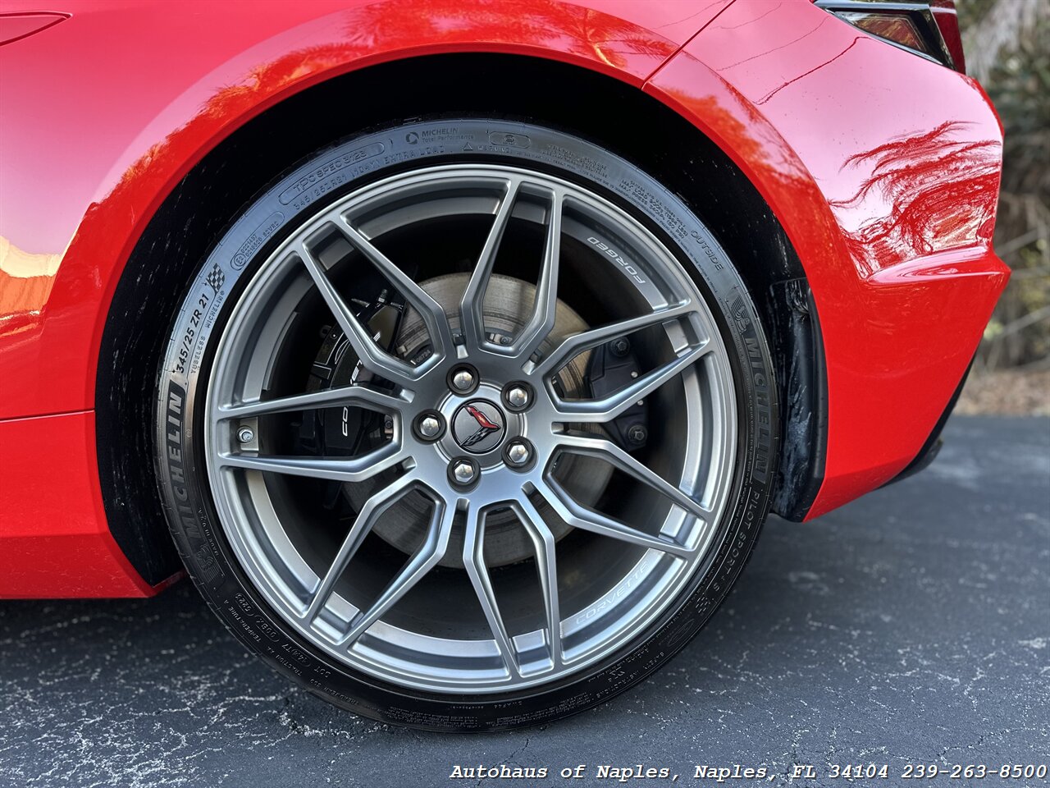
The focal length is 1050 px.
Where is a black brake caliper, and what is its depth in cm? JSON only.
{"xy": [347, 372], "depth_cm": 130.2}
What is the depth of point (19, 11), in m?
1.13
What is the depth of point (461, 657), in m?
1.22
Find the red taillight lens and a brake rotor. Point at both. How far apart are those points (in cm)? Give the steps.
Red taillight lens: pixel (887, 27), depth ~ 123.0 cm
Brake rotor: pixel (572, 385), depth ~ 134.9 cm
Gap across the image ~ 55.1 cm
Depth gap = 134.9 - 123.0 = 11.9 cm
Total distance = sqrt(gap across the image**2 + depth gap**2) = sqrt(55.1**2 + 11.9**2) = 56.4 cm
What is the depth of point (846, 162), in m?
1.17
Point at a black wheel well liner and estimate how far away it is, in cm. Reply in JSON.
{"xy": [437, 96], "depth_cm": 122.5}
